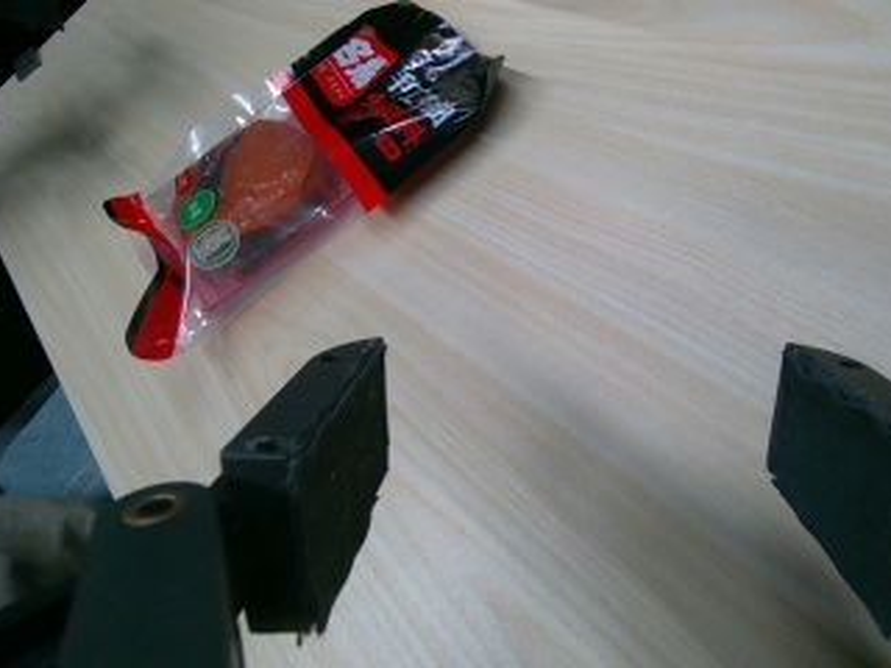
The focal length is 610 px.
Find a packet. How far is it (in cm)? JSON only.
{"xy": [321, 143], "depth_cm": 21.3}
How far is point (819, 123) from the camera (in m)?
0.151
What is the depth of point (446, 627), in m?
0.133
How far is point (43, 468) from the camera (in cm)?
35.2
